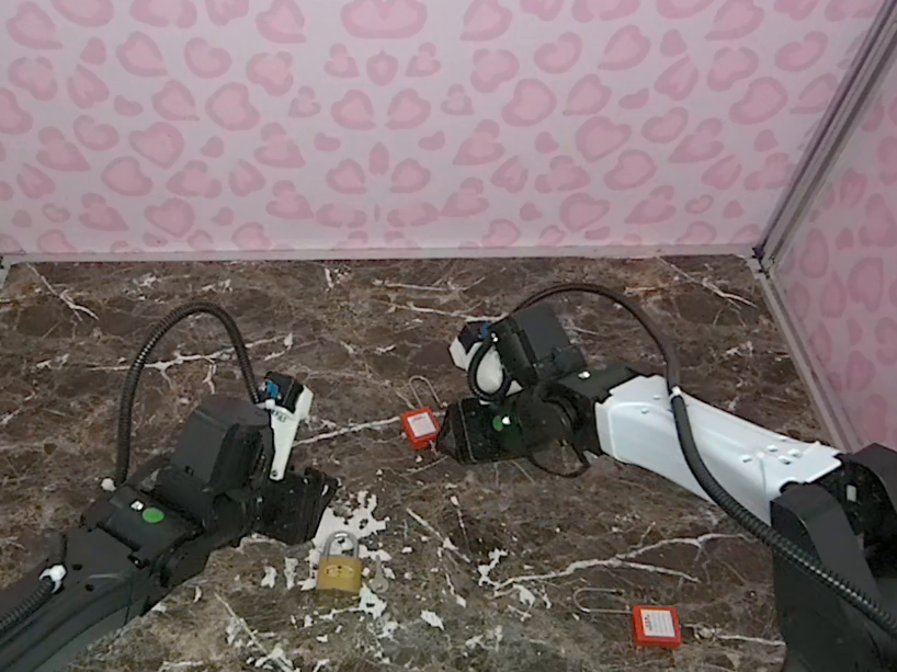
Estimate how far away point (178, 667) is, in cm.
85.6
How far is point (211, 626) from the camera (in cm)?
88.3
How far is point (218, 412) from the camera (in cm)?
64.5
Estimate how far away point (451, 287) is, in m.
1.192
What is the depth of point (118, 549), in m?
0.567
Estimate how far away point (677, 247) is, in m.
1.268
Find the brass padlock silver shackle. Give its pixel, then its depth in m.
(340, 559), 0.933 m
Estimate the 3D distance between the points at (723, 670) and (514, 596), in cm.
21.9
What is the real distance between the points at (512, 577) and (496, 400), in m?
0.223
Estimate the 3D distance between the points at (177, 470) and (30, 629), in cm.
17.0
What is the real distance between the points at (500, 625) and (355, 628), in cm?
15.6
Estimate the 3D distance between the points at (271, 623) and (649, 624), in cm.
39.8
